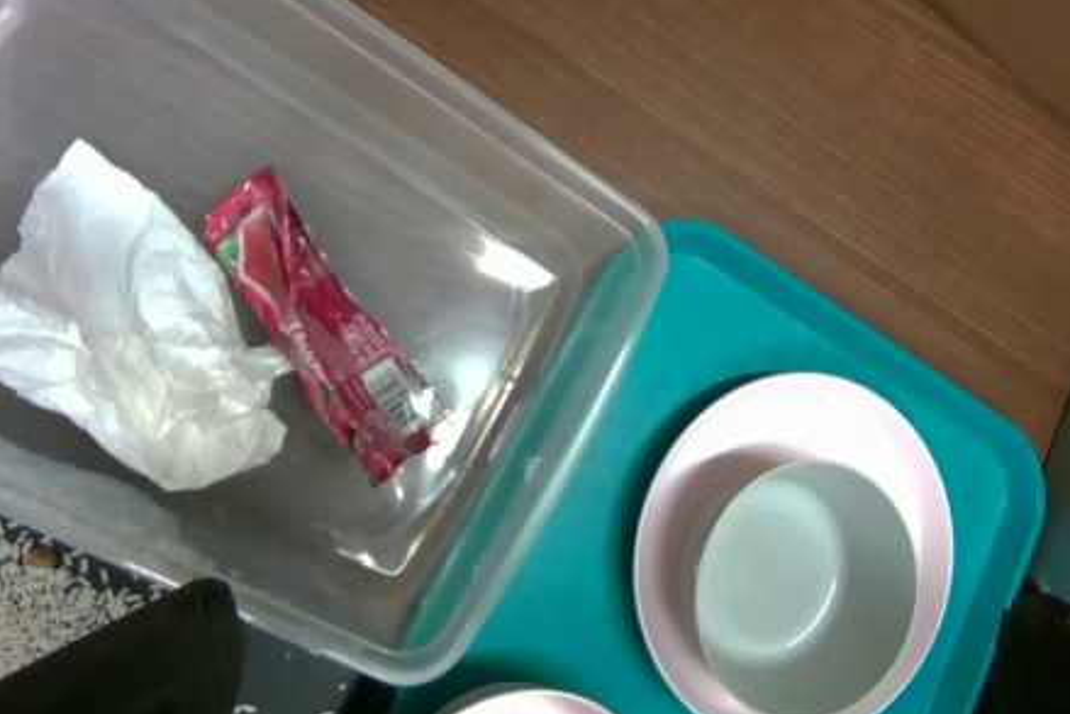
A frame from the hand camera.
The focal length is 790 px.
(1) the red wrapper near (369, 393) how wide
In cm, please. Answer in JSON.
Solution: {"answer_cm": 3.4}
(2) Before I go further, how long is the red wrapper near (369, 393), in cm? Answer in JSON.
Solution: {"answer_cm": 12.7}
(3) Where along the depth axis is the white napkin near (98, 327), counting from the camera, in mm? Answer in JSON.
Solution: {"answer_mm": 285}
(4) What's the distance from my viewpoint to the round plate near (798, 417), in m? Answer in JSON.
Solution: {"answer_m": 0.416}
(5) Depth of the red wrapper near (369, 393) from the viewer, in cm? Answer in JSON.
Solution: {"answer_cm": 32.1}
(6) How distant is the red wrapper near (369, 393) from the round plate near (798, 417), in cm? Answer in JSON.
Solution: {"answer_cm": 21.7}
